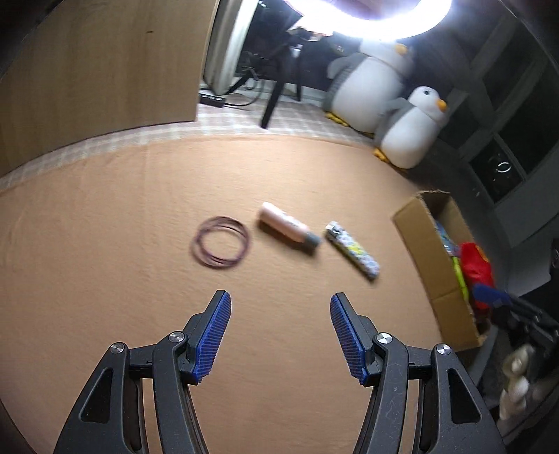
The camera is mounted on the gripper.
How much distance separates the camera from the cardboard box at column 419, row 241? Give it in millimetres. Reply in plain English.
I'd estimate 298 mm.
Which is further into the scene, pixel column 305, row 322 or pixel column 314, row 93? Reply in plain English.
The farther one is pixel column 314, row 93.
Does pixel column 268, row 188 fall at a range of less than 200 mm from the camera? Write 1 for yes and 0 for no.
0
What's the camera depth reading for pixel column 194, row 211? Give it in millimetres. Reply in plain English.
The camera is 223 mm from pixel column 194, row 211.
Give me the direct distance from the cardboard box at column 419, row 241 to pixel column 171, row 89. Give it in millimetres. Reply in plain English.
Best guess: 464 mm.
